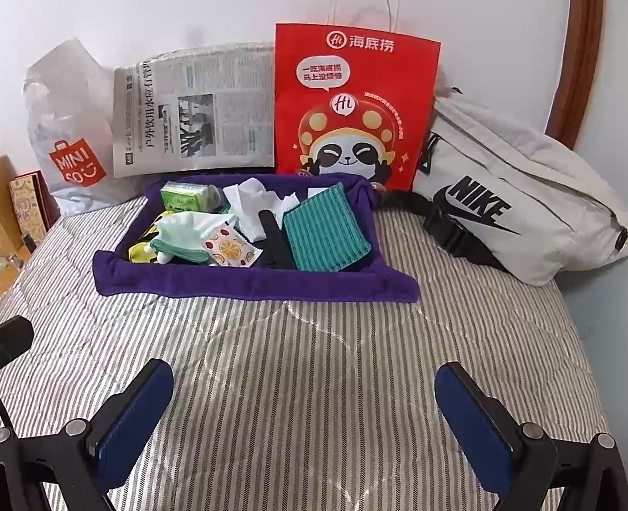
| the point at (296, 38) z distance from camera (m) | 0.345 |
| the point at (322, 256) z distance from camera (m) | 0.351 |
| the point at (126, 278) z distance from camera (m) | 0.325 |
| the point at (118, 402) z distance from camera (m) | 0.070 |
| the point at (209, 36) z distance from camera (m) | 0.396 |
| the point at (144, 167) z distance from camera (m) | 0.418 |
